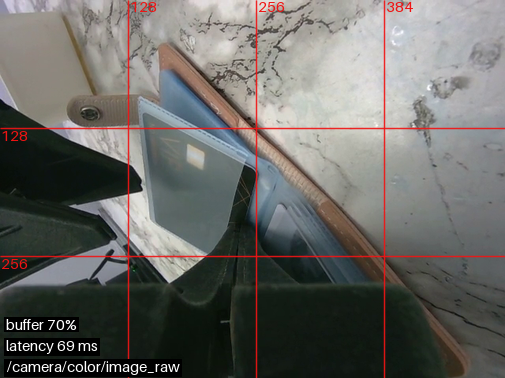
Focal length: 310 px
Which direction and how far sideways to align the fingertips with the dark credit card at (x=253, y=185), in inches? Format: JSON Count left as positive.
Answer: {"left_in": -0.2}
